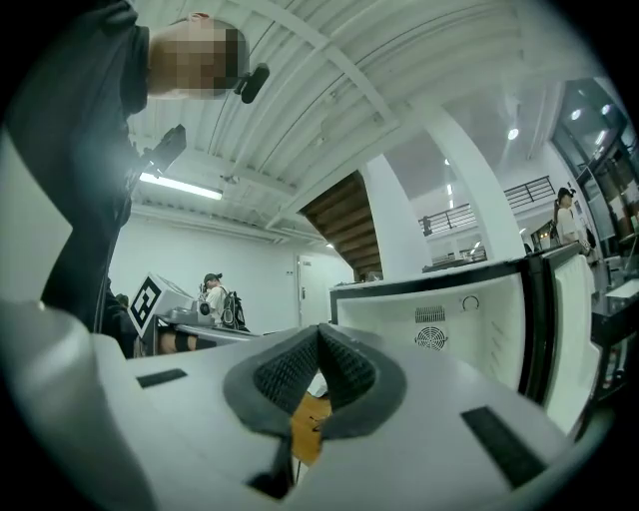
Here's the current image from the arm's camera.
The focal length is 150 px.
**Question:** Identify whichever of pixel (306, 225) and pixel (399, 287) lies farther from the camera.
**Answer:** pixel (306, 225)

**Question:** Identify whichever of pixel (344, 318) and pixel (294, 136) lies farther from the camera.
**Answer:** pixel (294, 136)

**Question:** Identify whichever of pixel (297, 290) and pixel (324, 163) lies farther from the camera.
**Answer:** pixel (297, 290)

